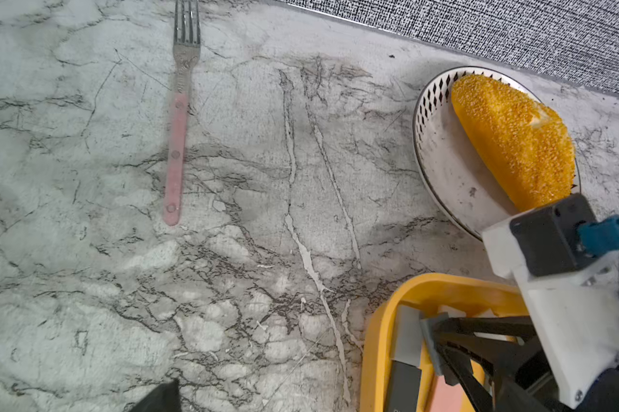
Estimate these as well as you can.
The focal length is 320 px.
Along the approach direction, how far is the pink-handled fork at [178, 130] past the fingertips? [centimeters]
22.1 cm ahead.
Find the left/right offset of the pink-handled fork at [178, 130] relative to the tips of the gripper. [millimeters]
Roughly 132 mm to the left for the pink-handled fork at [178, 130].
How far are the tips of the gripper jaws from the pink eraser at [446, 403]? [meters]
About 0.217 m from the pink eraser at [446, 403].
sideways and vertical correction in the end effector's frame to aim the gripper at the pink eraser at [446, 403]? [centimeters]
To center the pink eraser at [446, 403] on the tool axis, the gripper moves 9.5 cm to the right and 16.1 cm down.
